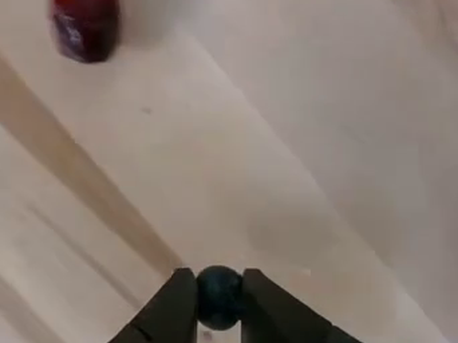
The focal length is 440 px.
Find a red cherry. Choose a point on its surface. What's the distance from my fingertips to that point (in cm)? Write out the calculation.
Where the fingertips would meet: pixel (225, 292), depth ≈ 11.0 cm
Red cherry: pixel (85, 11), depth ≈ 10.3 cm
Forward = object depth - fingertip depth = 10.3 - 11.0 = -0.7 cm
Right of the fingertips ≈ -3.4 cm
Down from the fingertips ≈ -6.8 cm
Distance = √(forward² + right² + down²) = √((-0.7)² + (-3.4)² + (-6.8)²) = 7.6 cm
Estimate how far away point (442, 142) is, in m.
0.121
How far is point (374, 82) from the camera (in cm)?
12.0
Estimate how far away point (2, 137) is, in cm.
12.4
